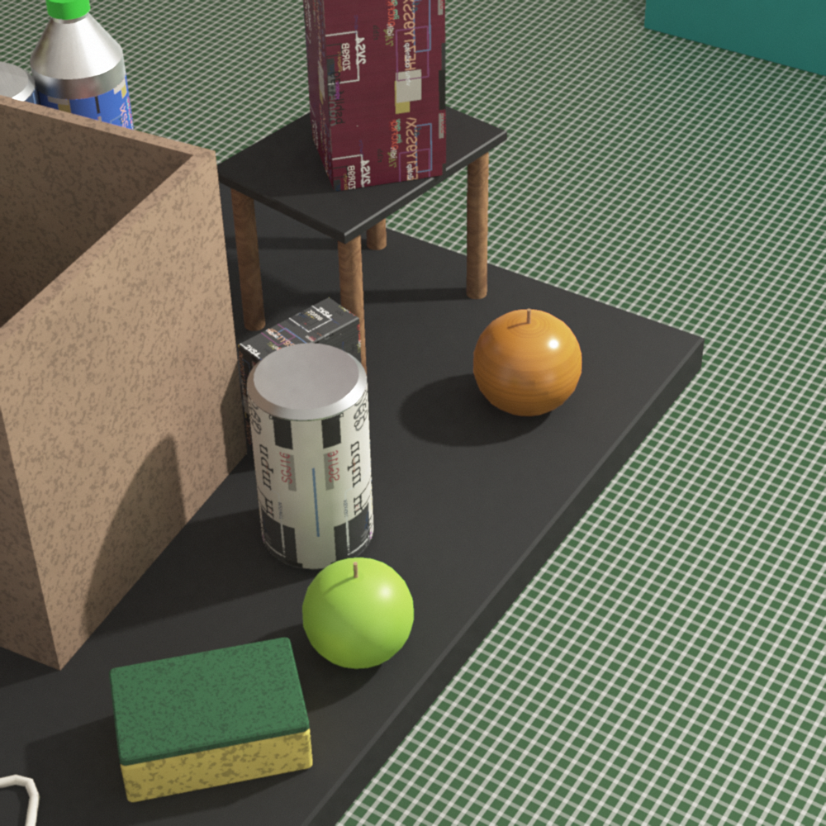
Operator: Estimate the camera's range to the spot at pixel (x=814, y=616).
Robot: ~209.2 cm.
Operator: Please tell me the depth of the spot at pixel (x=356, y=47) as seen from the camera.
Robot: ~99.7 cm.
Operator: Depth of the spot at pixel (x=158, y=461) from the viewer?
Robot: ~96.4 cm.
Operator: the sponge at (x=210, y=719) vs the spot at pixel (x=790, y=206), which is further away
Robot: The spot at pixel (x=790, y=206).
